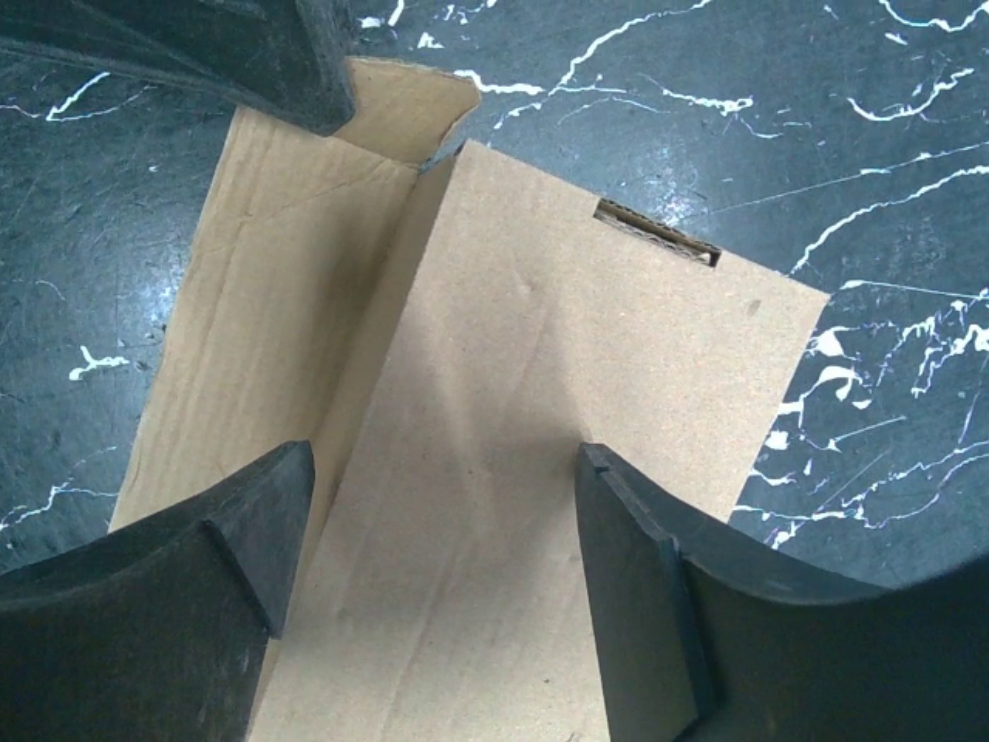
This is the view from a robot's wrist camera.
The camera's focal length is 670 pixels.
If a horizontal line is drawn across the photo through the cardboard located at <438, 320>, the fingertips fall below it.
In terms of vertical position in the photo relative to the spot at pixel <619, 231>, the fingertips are further down.
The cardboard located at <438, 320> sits 138 millimetres from the camera.
